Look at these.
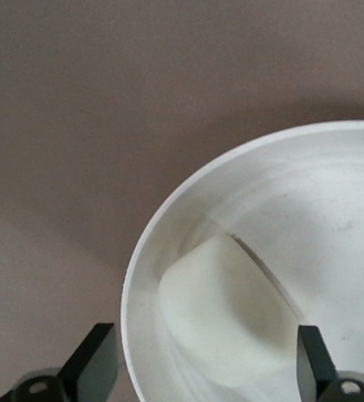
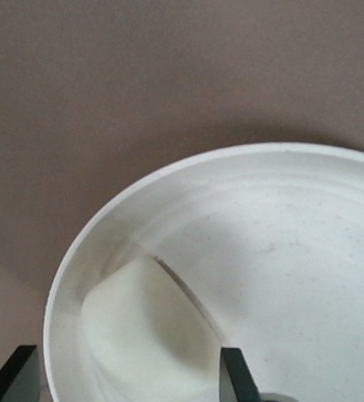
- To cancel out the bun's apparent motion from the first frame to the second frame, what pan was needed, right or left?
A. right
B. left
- B. left
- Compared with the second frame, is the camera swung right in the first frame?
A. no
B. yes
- A. no
